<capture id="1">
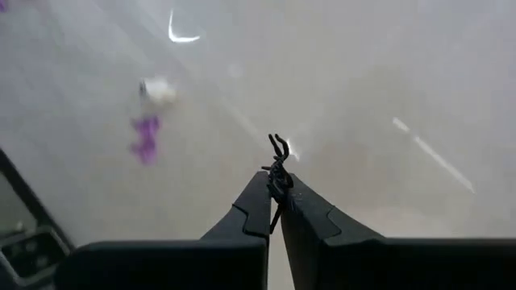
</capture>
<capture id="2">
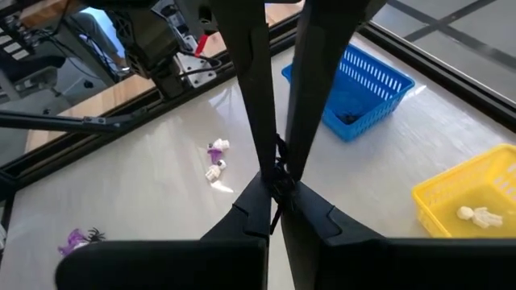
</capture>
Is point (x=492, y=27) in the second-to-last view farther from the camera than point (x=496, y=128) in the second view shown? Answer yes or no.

No.

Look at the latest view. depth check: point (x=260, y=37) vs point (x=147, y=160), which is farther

Point (x=147, y=160).

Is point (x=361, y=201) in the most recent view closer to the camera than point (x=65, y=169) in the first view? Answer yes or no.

No.

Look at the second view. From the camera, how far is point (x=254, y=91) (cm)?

Around 8.7 cm.

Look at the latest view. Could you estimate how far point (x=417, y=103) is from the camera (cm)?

Around 37.9 cm.

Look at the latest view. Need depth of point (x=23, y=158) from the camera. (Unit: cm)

Around 50.1 cm.

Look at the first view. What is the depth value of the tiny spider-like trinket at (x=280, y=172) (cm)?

Around 10.6 cm.

